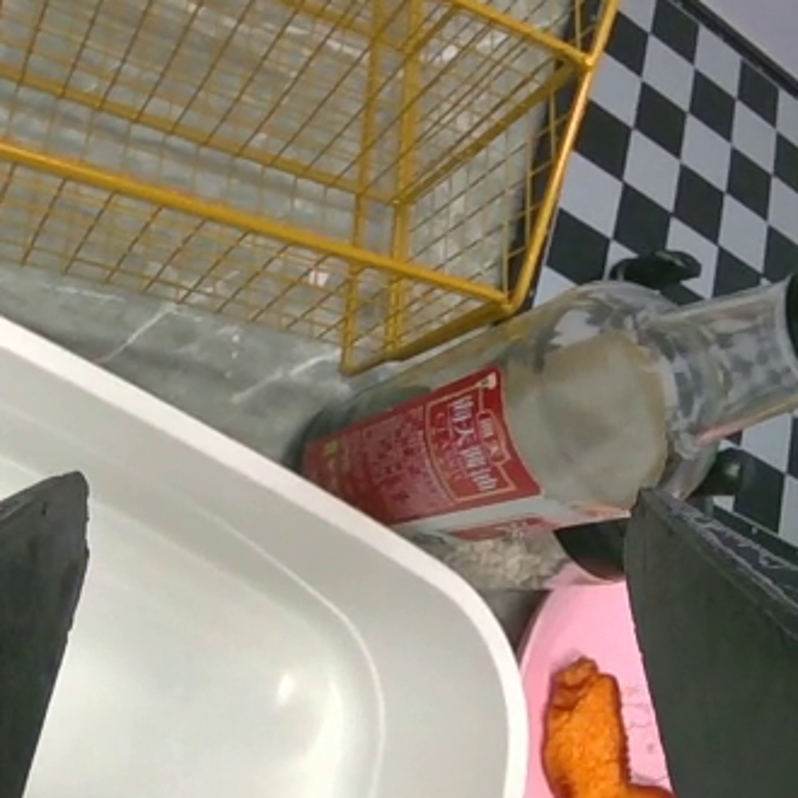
Would a sideways shift to the camera's right take the gripper toward or away from the labelled bottle near 600,395?

Toward.

For a narrow frame that holds only half the photo, left or right, which half should go in so the labelled bottle near 600,395 is included?

Right.

